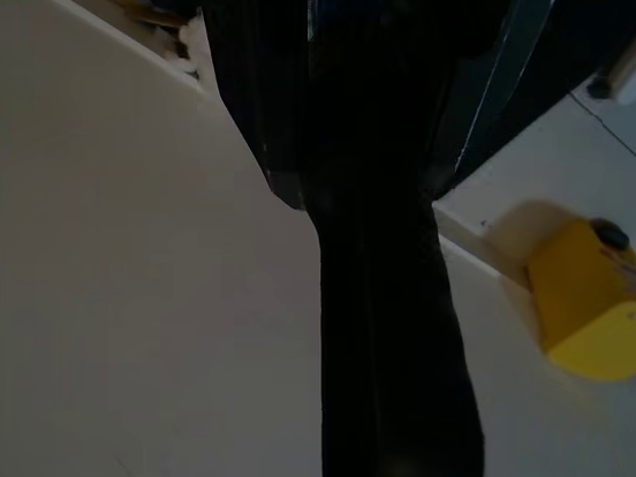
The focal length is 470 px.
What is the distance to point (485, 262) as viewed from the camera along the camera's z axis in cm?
86.7

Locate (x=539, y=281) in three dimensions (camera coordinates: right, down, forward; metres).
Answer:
(0.419, 0.082, 0.890)

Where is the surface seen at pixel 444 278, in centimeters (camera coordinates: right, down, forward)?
(1.8, 0.6, 6.5)

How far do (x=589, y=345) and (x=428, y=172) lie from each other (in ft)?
2.94

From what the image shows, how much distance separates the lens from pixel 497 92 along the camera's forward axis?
0.224ft

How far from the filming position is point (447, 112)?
0.07 metres

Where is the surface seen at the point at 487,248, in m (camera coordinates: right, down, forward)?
(0.318, 0.018, 0.880)

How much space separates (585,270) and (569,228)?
3.12 inches

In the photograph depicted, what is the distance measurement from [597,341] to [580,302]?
7.3cm

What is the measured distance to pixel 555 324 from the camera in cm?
84.2

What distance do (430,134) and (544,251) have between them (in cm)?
91.4

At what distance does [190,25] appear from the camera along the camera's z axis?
0.62m

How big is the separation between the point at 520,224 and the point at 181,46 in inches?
25.47

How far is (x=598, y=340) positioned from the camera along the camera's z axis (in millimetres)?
816

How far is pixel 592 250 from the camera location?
0.83 metres

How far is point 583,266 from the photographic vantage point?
32.86 inches

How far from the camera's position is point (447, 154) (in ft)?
0.25
